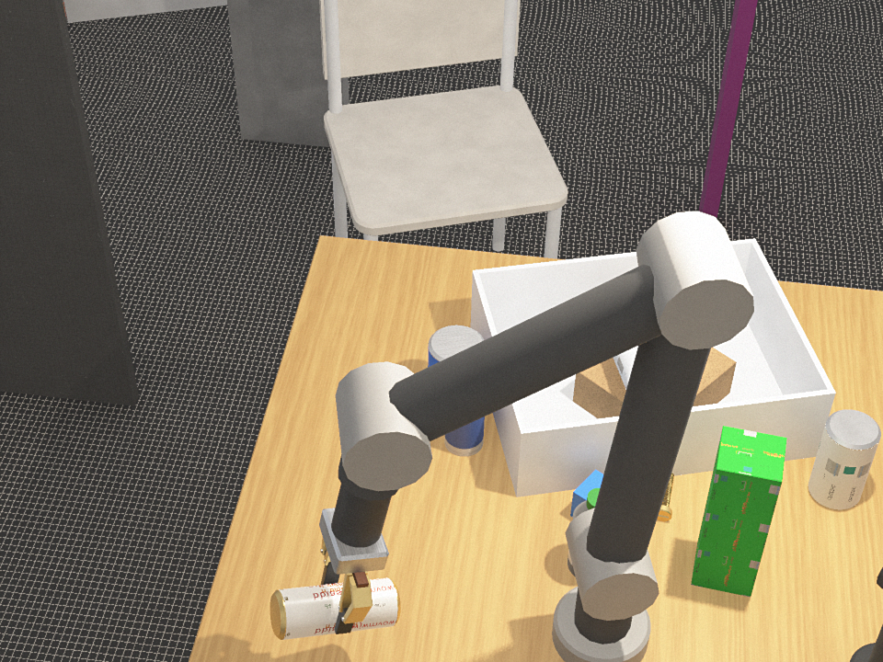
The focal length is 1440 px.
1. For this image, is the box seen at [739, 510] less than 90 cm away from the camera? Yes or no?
No
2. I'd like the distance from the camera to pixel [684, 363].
About 132 cm.
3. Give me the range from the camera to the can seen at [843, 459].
Maybe 174 cm.
